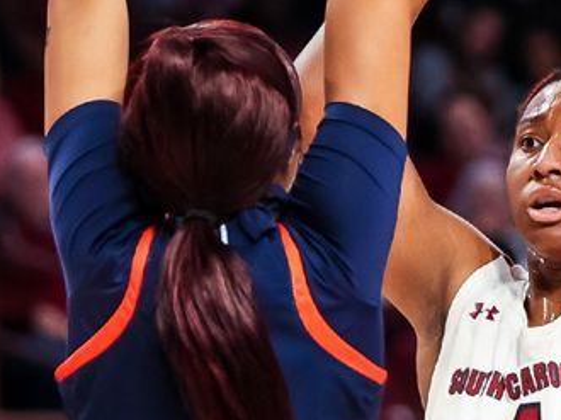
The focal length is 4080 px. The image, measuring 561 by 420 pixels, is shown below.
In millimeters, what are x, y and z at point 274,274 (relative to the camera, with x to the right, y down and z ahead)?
(-8, 86, 5442)

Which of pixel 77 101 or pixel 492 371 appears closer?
pixel 77 101

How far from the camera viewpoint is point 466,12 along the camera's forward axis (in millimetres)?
21765

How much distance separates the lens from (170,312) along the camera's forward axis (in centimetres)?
536

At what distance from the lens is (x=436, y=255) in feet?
24.6

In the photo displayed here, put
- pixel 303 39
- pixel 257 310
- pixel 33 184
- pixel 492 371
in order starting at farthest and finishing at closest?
pixel 303 39 → pixel 33 184 → pixel 492 371 → pixel 257 310

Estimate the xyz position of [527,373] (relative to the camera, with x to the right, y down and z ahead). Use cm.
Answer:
(43, 28, 702)

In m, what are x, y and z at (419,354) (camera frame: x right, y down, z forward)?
(0.26, 0.27, 7.60)

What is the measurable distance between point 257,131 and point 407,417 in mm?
11440

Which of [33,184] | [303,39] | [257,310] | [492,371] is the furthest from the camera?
[303,39]

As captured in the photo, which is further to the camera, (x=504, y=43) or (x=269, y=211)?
(x=504, y=43)

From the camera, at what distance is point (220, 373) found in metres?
5.32

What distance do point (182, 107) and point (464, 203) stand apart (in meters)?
13.0

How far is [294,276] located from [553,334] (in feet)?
5.62

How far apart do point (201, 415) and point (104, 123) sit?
492 millimetres

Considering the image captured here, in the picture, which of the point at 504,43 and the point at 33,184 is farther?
the point at 504,43

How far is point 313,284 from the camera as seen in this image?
5.45 m

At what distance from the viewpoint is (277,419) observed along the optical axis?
5355 millimetres

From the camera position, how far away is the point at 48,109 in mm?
5749

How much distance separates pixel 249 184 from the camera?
5513 mm

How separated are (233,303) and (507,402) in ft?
5.66

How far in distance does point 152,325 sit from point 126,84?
0.43 metres

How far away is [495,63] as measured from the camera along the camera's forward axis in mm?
21357
